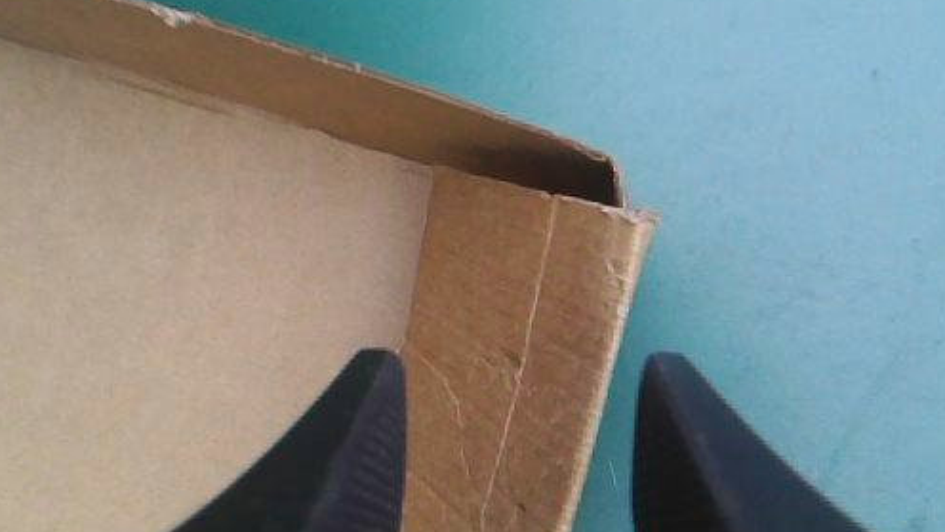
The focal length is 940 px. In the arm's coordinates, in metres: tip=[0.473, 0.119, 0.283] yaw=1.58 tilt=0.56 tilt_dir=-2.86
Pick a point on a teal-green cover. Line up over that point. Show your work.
Teal-green cover: at (852, 44)
Spot straight below the gripper: (581, 383)
Error right in the image: about 0.082 m
Error up in the image: about 0.109 m
Image right, in the arm's axes = (cos(yaw), sin(yaw)) = (cos(1.58), sin(1.58)) = (-0.009, 1.000)
Image up, in the arm's axes = (-sin(yaw), cos(yaw)) = (-1.000, -0.009)
Move = error right * image right + error up * image up = 0.082 * (-0.009, 1.000) + 0.109 * (-1.000, -0.009) = (-0.110, 0.081) m
Target = tip + move = (0.473, 0.119) + (-0.110, 0.081) = (0.363, 0.200) m
Length of the move = sqrt((-0.110)^2 + 0.081^2) = 0.137 m
Lined up before moving (within 0.02 m)? 0.137 >= 0.02, so no
